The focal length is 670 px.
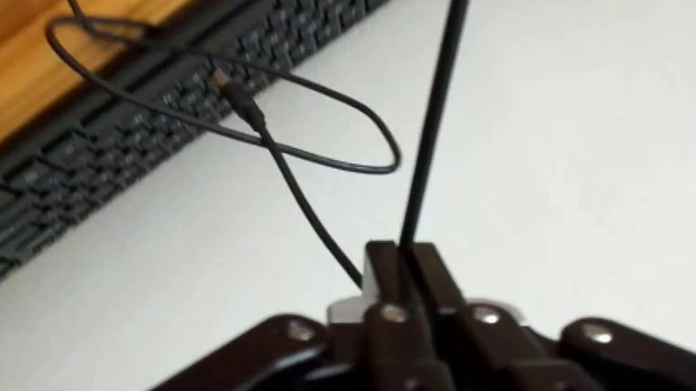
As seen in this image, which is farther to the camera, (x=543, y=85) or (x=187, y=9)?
(x=543, y=85)

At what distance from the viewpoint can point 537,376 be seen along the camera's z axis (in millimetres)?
103

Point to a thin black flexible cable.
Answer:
(441, 87)

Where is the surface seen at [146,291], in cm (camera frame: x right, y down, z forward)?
(-17.0, 8.1, 55.1)

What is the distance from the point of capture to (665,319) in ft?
1.788

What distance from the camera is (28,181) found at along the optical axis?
327mm

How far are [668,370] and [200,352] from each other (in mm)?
480

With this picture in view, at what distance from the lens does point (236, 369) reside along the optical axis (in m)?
0.106

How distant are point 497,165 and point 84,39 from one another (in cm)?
36.8

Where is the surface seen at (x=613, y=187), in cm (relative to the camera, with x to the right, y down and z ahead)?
(21.0, -0.6, 56.6)

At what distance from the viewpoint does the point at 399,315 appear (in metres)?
0.127

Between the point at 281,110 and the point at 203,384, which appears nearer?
the point at 203,384

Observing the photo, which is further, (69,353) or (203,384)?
(69,353)

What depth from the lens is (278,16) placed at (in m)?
0.354

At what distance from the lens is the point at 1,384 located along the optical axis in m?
0.541

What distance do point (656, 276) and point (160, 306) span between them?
1.301ft

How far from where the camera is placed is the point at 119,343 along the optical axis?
1.794 feet

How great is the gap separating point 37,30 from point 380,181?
0.322 metres
